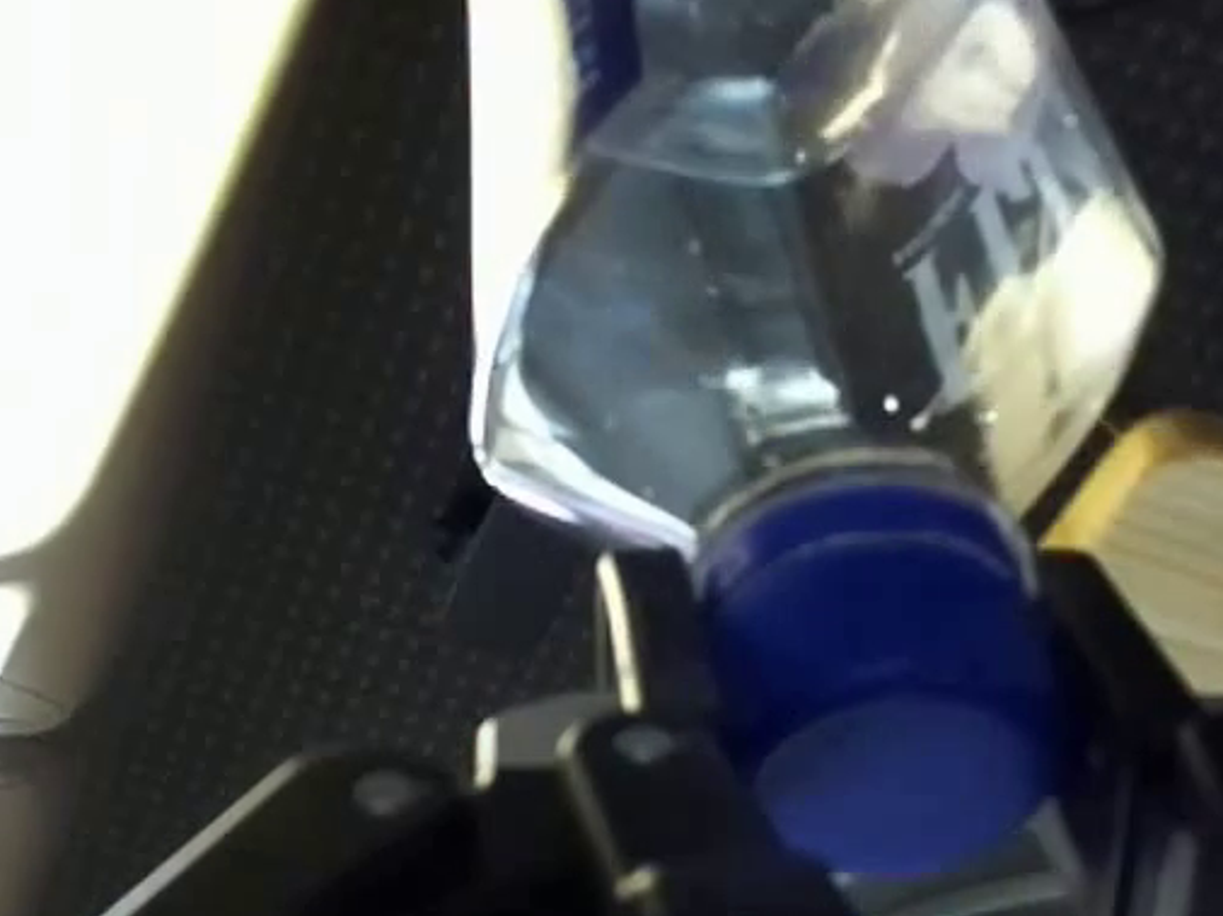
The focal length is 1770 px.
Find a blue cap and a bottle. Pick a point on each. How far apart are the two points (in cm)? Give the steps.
Blue cap: at (893, 706), depth ≈ 14.5 cm
Bottle: at (808, 211), depth ≈ 17.6 cm
Difference across the image ≈ 4.6 cm
Depth difference = 17.6 - 14.5 = 3.1 cm
Straight-line distance = √(difference across the image² + depth difference²) = √(4.6² + 3.1²) = 5.5 cm
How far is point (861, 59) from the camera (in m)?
0.182
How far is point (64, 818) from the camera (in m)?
0.976
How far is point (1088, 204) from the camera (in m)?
0.181
